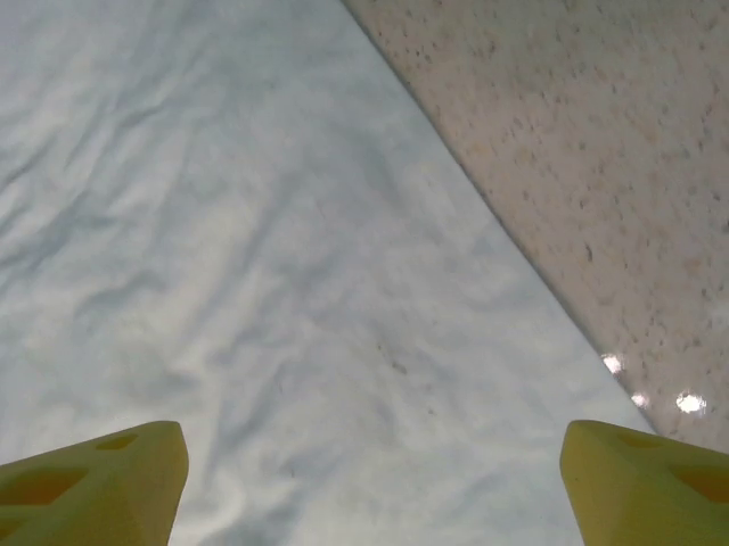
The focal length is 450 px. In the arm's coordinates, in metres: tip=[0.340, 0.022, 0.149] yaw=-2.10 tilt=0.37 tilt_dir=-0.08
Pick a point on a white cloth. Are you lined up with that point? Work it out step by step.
White cloth: at (252, 255)
Where the gripper would land: (416, 310)
Gap right in the image: about -0.088 m
Gap up in the image: about 0.027 m
Image right, in the arm's axes = (cos(yaw), sin(yaw)) = (cos(-2.10), sin(-2.10)) = (-0.505, -0.863)
Image up, in the arm's axes = (-sin(yaw), cos(yaw)) = (0.863, -0.505)
Move = gap right * image right + gap up * image up = -0.088 * (-0.505, -0.863) + 0.027 * (0.863, -0.505) = (0.068, 0.062) m
New position = tip + move = (0.340, 0.022) + (0.068, 0.062) = (0.408, 0.084) m
Distance to move = sqrt(0.068^2 + 0.062^2) = 0.092 m
Lined up (within 0.02 m)? 0.092 >= 0.02, so no
